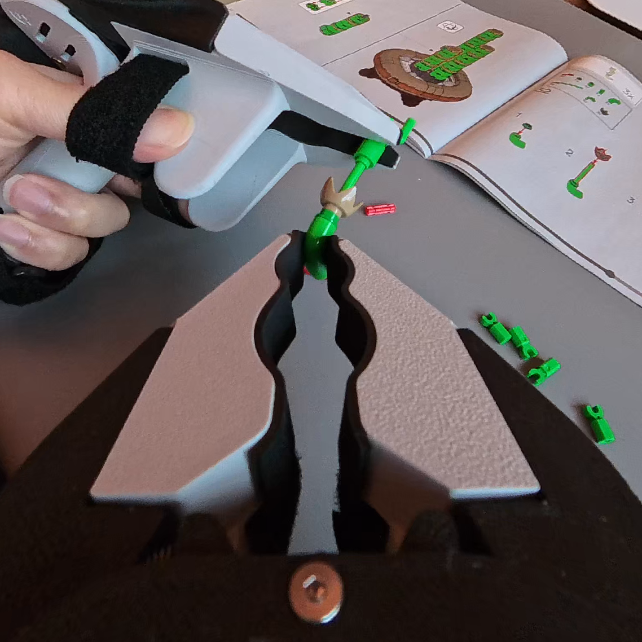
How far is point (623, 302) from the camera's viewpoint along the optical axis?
0.708 feet

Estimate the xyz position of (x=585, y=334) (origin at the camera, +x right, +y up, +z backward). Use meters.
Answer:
(0.119, -0.004, -0.206)

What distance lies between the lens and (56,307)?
185mm

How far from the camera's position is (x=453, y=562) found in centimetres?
5.6

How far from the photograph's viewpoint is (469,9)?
34.0cm

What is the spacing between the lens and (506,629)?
0.167ft

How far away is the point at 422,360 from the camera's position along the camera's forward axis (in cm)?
8.8

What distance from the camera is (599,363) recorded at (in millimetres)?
199

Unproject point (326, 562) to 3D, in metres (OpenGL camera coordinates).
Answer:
(0.001, -0.027, -0.056)

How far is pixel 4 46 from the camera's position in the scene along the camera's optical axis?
0.570 feet

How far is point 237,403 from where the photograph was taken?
0.08 meters

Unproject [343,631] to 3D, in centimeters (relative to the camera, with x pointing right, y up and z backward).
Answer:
(0.2, -3.2, -5.1)
